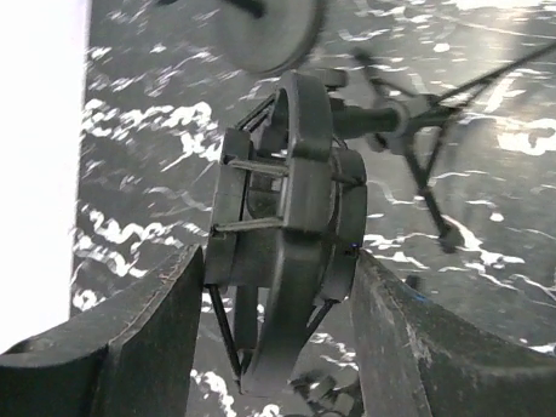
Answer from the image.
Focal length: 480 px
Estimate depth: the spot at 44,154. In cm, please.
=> 58.6cm
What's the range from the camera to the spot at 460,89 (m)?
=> 0.359m
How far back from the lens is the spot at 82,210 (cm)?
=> 62.1cm
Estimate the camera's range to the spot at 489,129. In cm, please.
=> 35.0cm
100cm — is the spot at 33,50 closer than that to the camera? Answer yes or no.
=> yes
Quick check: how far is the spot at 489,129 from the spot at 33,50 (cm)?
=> 50.4cm
